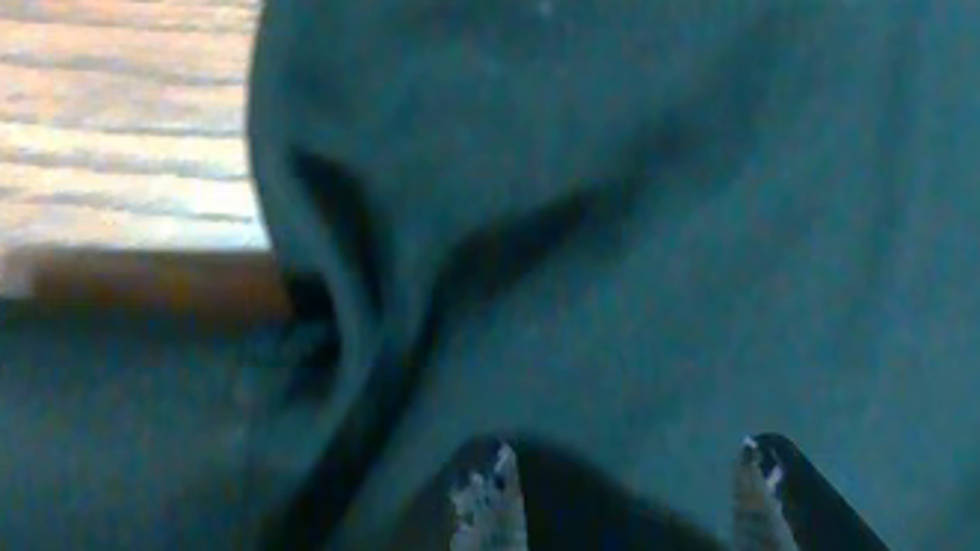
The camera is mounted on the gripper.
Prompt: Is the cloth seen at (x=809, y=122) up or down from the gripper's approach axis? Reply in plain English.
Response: It's down in the gripper's frame.

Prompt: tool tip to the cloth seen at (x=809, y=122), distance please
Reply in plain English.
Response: Approximately 14.2 cm.

